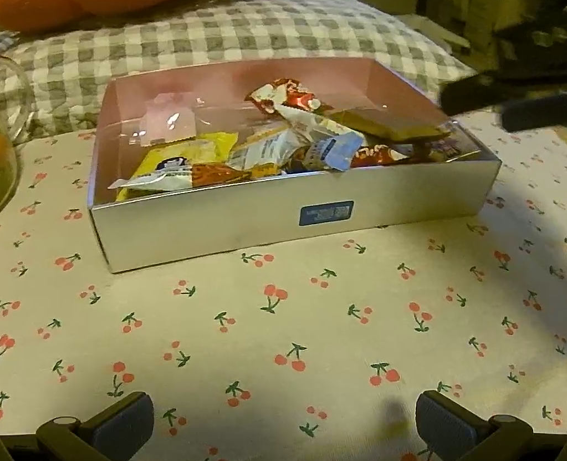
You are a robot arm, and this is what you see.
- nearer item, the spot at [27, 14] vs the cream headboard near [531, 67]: Not found
- the snack box near [199, 224] depth estimate (metres): 0.211
- 3D distance between the spot at [387, 274] and the spot at [517, 6] (metres): 2.296
- the spot at [412, 135] depth estimate (metres): 0.247
- can see the cherry-print cloth: Yes
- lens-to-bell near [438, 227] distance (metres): Not in view
- the grey checked cushion near [205, 41] z distance from camera (metres): 0.360
